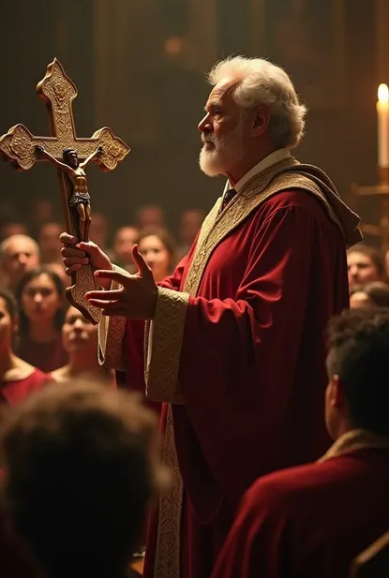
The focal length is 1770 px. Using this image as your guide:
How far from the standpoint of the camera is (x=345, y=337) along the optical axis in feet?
13.8

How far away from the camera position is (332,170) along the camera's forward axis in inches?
943

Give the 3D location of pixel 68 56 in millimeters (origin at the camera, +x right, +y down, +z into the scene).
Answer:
(-1755, -3248, 24753)

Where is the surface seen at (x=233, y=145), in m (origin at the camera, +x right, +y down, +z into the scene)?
(0.14, -0.52, 6.46)

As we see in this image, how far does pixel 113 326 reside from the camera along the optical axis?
20.7 feet

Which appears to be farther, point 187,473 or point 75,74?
point 75,74

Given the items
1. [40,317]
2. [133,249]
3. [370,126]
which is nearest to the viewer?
[133,249]

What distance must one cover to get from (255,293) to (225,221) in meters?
0.74

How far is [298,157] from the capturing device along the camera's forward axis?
942 inches

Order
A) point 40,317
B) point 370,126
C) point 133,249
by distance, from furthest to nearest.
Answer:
1. point 370,126
2. point 40,317
3. point 133,249

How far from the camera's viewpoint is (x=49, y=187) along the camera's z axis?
2544 centimetres

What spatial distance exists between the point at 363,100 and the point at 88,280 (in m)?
18.4

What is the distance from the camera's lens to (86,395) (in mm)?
2974

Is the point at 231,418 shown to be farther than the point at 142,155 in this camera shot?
No

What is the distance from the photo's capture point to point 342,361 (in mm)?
4147

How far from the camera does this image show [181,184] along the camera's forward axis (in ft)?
81.8

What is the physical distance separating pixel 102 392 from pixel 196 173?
22.0 metres

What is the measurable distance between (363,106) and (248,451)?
18.6 m

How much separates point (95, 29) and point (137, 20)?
0.61 meters

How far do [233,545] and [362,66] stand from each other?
2039 centimetres

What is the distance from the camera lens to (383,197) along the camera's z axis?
1198 centimetres

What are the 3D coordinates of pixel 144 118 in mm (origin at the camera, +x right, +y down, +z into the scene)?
(-704, -2419, 25124)
